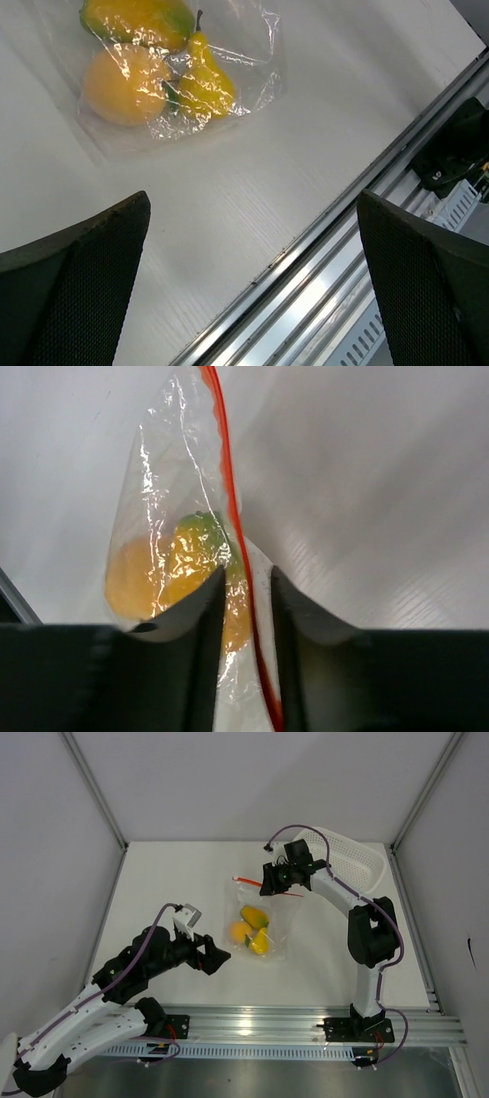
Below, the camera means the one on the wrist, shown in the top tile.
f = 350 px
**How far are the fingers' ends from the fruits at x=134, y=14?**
267 mm.

